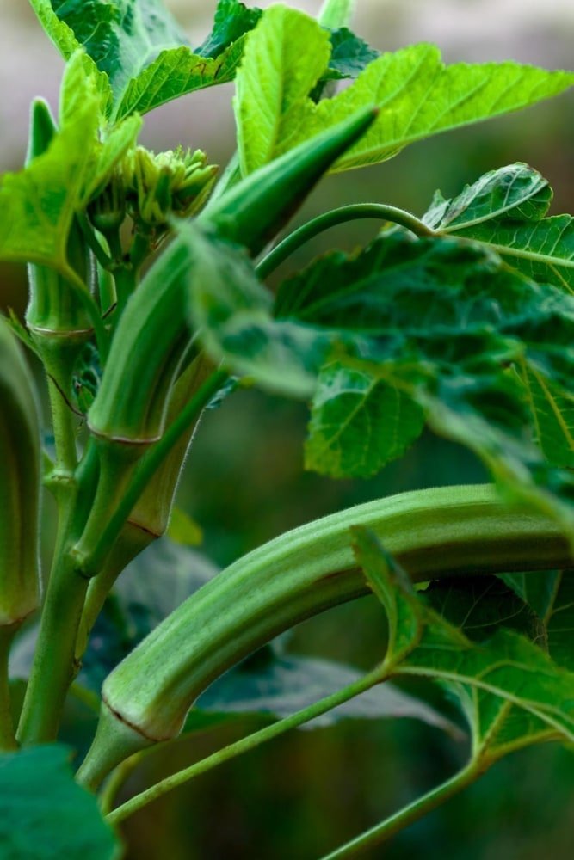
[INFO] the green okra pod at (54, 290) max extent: 0.10 m
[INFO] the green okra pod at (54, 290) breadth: 0.02 m
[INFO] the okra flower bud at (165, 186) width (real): 0.03 m
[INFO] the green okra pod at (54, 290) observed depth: 0.53 m
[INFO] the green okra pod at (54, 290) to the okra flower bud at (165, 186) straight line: 0.06 m
